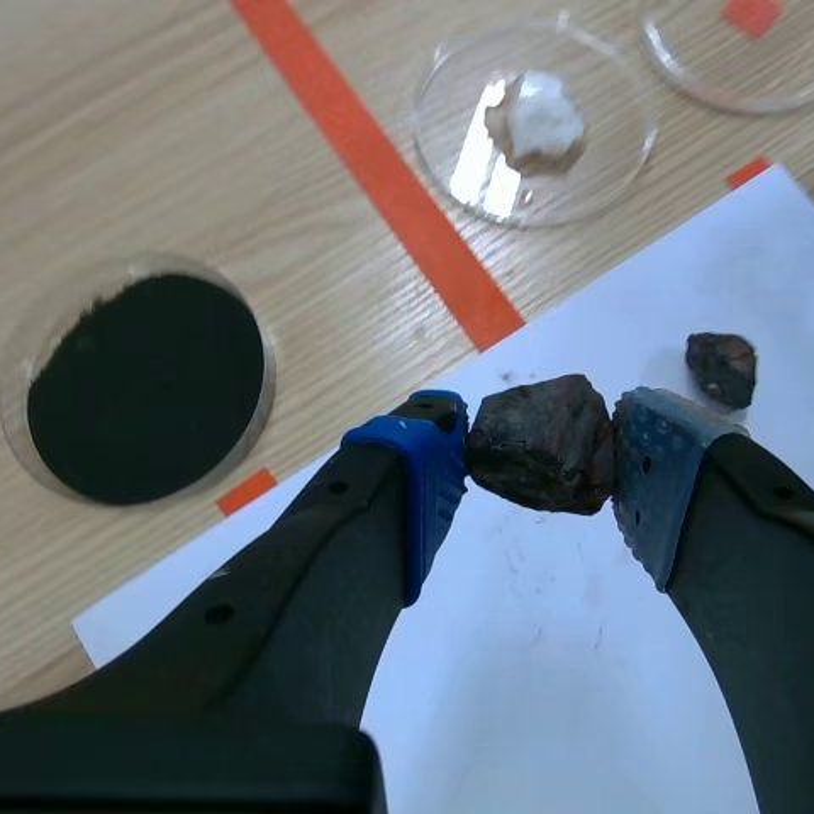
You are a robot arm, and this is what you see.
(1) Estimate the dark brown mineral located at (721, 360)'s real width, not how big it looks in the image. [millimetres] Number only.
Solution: 20
